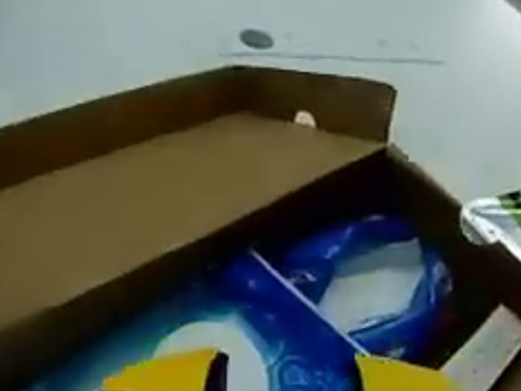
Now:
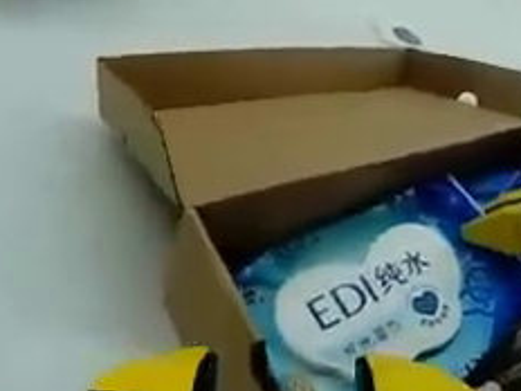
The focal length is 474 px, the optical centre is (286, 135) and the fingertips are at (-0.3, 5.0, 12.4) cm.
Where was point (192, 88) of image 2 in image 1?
out of view
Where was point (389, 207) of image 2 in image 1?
[181, 300]
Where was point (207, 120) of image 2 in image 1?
out of view
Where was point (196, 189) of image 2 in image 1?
out of view
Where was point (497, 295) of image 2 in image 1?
out of view
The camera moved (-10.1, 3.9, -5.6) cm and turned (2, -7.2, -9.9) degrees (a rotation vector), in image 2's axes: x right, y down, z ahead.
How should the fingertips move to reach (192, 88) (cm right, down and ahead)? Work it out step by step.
Match in image 1: out of view, so can't triangulate
Estimated depth ≈ 33.1 cm
Right of the camera = (x - centre x) · depth / focal length = (192 - 286) · 33.1 / 474 = -6.6 cm
Down from the camera = (y - centre y) · depth / focal length = (88 - 135) · 33.1 / 474 = -3.3 cm
Offset = (right, down, depth) - fingertips = (-6.6, -3.3, 33.1) - (-0.3, 5.0, 12.4) = (-6.3, -8.3, 20.7) cm
Between the fingers? no
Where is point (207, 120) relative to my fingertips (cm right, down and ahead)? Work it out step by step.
Match in image 1: out of view, so can't triangulate
Estimated depth ≈ 30.1 cm
Right of the camera = (x - centre x) · depth / focal length = (207 - 286) · 30.1 / 474 = -5.0 cm
Down from the camera = (y - centre y) · depth / focal length = (120 - 135) · 30.1 / 474 = -1.0 cm
Offset = (right, down, depth) - fingertips = (-5.0, -1.0, 30.1) - (-0.3, 5.0, 12.4) = (-4.7, -6.0, 17.7) cm
Between the fingers? no
